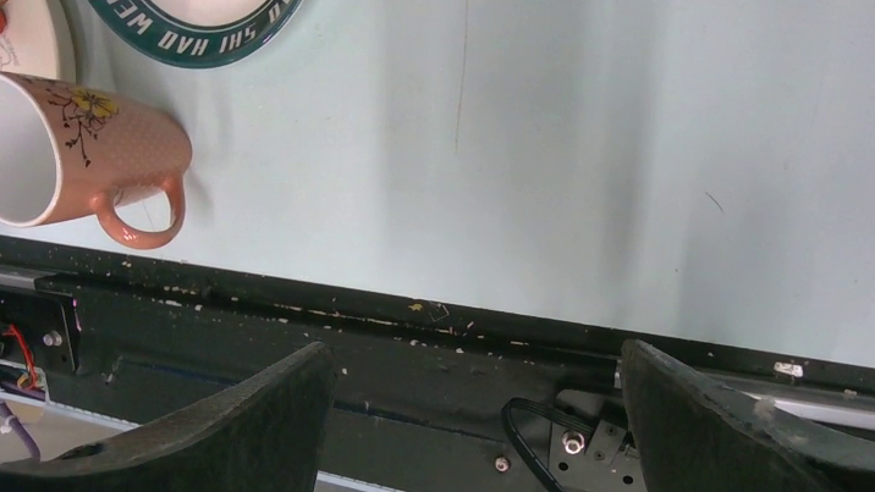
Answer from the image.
sideways offset the mug vs gripper
Give it in mm. Just the number. Positive means right.
-216
Lateral offset, tool tip to the plate @ 194,32 (mm)? Just the number. Use signs: + is right.
-180
How far must I push the gripper forward so the fingertips line up with the plate @ 194,32 (mm)? Just the number.
255
How far to go forward till I'm level with the mug (mm)? Just the number.
149
